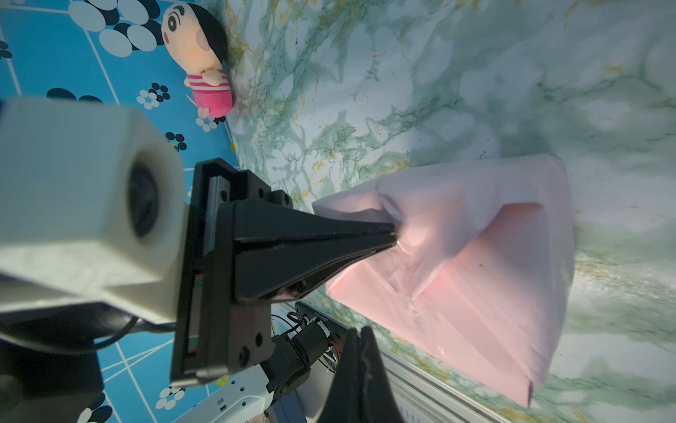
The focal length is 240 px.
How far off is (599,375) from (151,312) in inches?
12.41

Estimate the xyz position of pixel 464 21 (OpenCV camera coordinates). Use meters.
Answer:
(0.094, -0.144, 0.196)

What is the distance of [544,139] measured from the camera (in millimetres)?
181

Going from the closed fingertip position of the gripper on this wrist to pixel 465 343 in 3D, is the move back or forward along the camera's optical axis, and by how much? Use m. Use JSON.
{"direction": "forward", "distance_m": 0.021}

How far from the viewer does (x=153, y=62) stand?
52.0cm

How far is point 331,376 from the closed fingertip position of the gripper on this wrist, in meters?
0.543

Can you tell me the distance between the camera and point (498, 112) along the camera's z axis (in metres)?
0.197

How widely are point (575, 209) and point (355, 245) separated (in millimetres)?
177

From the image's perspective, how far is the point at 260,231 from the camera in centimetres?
11.4

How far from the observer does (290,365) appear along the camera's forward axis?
1.344 feet

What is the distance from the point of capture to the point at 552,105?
6.83 inches

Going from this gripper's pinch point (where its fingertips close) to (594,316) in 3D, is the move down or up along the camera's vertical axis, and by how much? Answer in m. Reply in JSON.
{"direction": "down", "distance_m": 0.031}

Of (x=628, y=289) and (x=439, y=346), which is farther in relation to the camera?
(x=628, y=289)

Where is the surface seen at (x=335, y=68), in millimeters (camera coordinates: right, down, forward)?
(-20, -164, 298)

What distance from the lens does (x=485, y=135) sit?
208 millimetres

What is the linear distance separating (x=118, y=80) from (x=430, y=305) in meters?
0.697

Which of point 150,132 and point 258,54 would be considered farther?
point 258,54

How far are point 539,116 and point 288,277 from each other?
0.209 meters

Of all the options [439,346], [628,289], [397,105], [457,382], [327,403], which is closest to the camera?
[327,403]

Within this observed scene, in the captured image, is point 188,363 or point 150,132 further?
point 188,363

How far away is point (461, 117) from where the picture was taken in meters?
0.217

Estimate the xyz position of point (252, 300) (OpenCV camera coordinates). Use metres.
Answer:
(-0.044, 0.039, 0.106)

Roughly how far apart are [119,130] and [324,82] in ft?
0.965

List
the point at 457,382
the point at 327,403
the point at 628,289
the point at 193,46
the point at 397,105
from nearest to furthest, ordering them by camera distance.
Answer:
the point at 327,403, the point at 628,289, the point at 397,105, the point at 457,382, the point at 193,46

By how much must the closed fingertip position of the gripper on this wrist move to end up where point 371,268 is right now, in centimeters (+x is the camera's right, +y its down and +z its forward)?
(1.3, -1.4, 5.8)

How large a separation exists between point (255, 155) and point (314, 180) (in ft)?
0.644

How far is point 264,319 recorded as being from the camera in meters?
0.126
